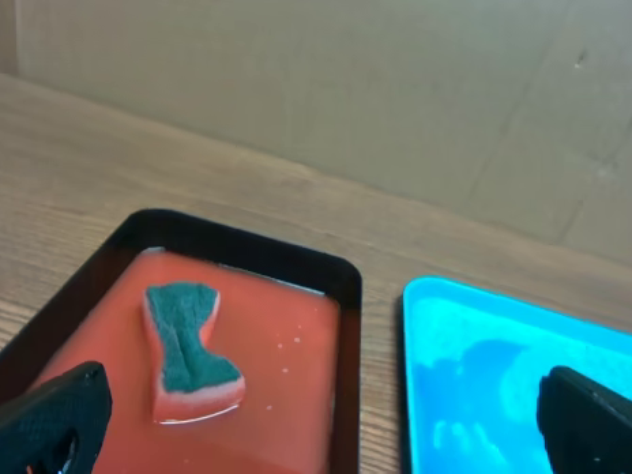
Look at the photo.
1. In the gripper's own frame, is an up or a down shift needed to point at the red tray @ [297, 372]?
down
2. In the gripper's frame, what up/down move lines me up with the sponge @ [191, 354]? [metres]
down: 0.109 metres
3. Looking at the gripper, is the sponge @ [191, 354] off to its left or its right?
left
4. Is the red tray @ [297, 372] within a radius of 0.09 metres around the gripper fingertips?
no
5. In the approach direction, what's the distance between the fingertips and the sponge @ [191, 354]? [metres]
0.131 metres
